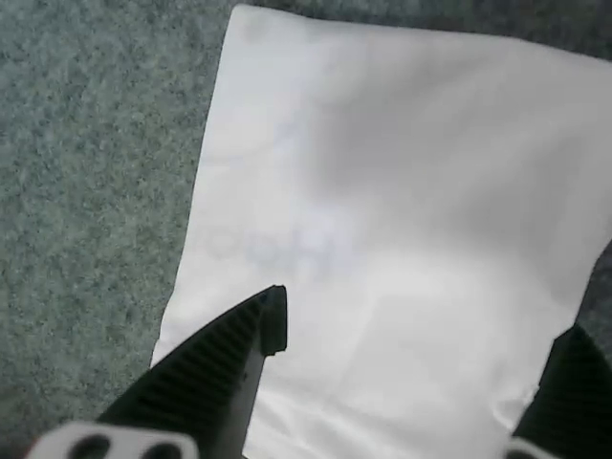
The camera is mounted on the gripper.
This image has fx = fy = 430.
distance camera to the spot at 384,90: 6.5 in.
the spot at 355,102 depth from viewpoint: 6.7 in.
the spot at 126,65 depth: 8.0 in.
the spot at 288,217 camera depth: 7.3 in.
est. distance the spot at 258,360 to the spot at 384,90: 4.4 in.
est. distance the spot at 355,102 to the spot at 158,423: 5.2 in.
